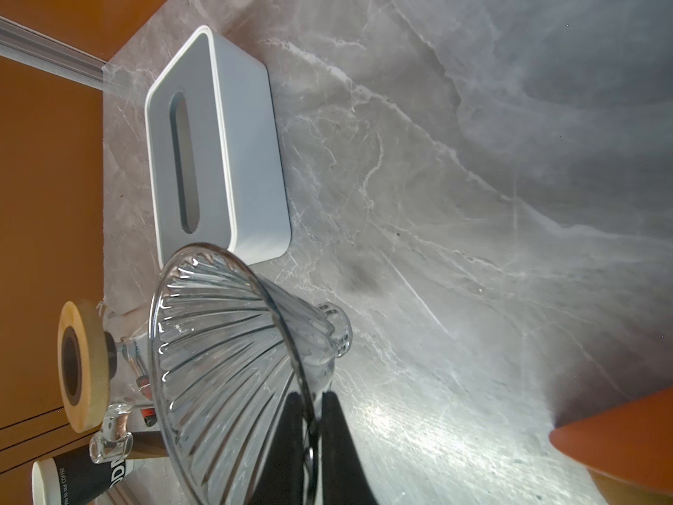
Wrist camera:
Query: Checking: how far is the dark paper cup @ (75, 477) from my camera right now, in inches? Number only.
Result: 15.3
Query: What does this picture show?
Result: A dark gripper is at a ribbed clear glass piece on a grey marbled surface, with a white box, a glass container with a round wooden top and a dark cup nearby.
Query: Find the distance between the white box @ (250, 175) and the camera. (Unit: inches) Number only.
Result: 8.4
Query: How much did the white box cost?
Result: The photo can't show what the box cost.
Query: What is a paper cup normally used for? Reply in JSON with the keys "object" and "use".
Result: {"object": "paper cup", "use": "holding drinks"}
